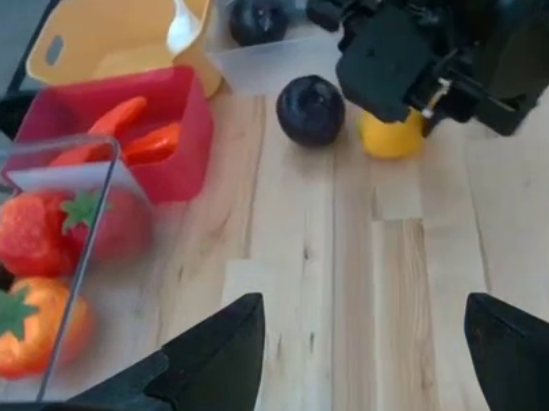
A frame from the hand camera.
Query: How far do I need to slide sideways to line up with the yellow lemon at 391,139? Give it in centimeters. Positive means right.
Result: 4.8
